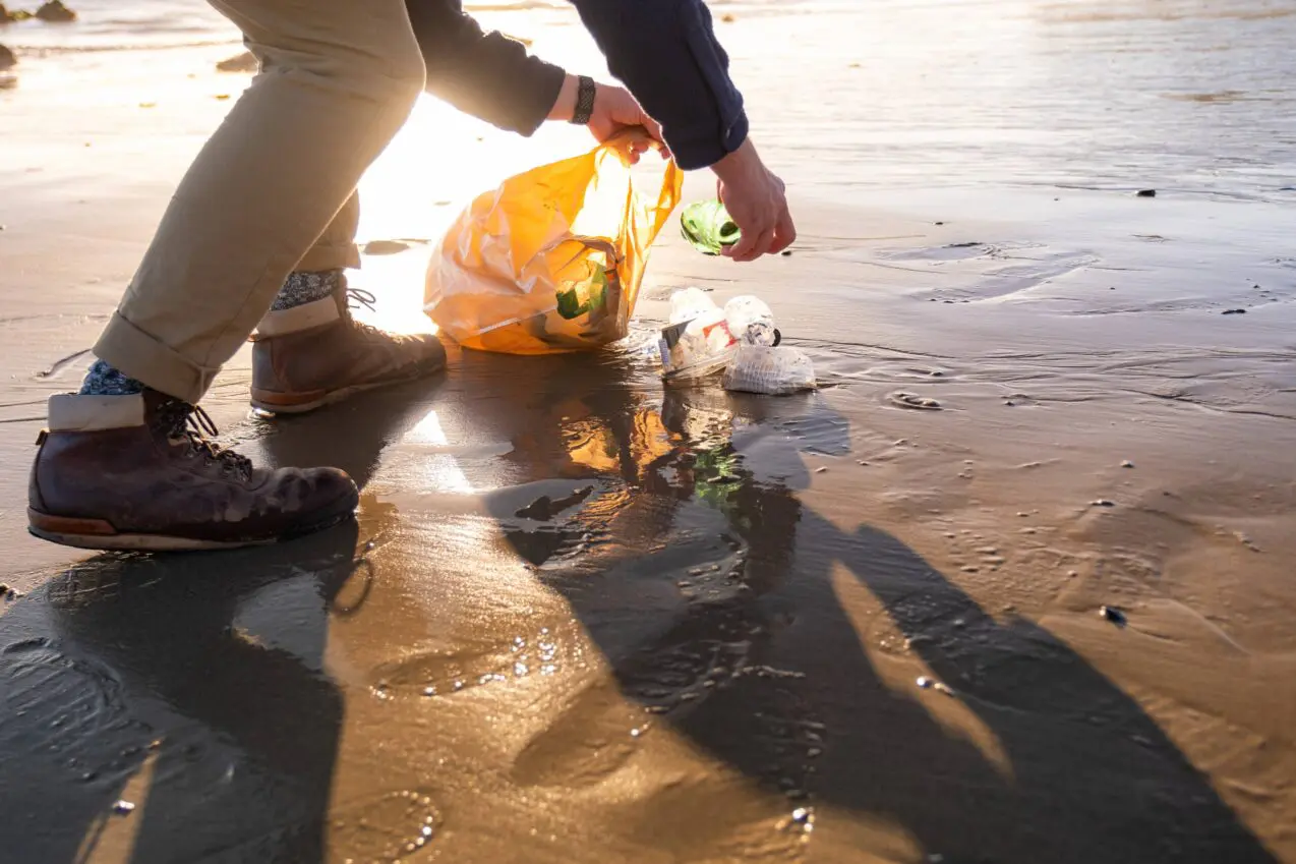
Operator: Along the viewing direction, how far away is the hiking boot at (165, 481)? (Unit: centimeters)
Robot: Close to 149.4 centimeters.
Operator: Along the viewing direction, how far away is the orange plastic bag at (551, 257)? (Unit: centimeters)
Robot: Close to 198.6 centimeters.
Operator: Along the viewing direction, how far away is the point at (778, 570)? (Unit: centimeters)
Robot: Close to 143.3 centimeters.
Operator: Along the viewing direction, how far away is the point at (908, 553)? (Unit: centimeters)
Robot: Close to 144.7 centimeters.
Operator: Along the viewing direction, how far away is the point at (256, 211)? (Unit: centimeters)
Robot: Close to 144.9 centimeters.
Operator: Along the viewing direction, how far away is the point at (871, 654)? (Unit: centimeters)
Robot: Close to 131.7 centimeters.
